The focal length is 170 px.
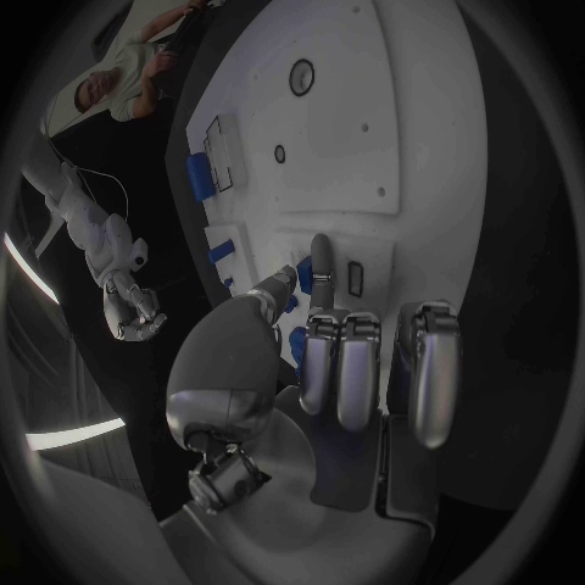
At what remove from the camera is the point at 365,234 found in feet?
0.35

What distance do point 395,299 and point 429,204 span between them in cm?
6.0

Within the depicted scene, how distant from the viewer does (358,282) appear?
11.8 cm

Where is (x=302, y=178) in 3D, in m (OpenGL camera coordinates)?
(0.006, 0.069, -0.113)

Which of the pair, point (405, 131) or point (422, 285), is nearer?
point (405, 131)

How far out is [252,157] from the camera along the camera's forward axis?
0.15 m

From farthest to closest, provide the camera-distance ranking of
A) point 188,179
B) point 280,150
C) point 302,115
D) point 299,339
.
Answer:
point 188,179, point 299,339, point 280,150, point 302,115

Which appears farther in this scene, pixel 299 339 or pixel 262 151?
pixel 299 339

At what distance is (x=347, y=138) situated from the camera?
0.259 ft

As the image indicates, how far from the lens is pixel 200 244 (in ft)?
1.42

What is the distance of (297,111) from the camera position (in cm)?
8.9

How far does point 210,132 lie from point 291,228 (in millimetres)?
143

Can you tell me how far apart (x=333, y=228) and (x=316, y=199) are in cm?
2.3

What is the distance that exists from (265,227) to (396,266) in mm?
141

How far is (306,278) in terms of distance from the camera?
132 millimetres

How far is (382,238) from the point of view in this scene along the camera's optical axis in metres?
0.10

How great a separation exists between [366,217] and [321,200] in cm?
3.3

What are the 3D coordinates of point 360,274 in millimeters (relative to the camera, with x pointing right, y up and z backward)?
(47, 11, -115)

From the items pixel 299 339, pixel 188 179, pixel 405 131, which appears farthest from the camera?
pixel 188 179

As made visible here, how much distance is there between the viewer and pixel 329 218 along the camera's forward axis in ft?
0.40

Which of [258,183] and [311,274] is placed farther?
[258,183]

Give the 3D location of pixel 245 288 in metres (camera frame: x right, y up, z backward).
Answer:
(-0.082, 0.007, -0.265)

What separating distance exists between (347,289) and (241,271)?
174mm
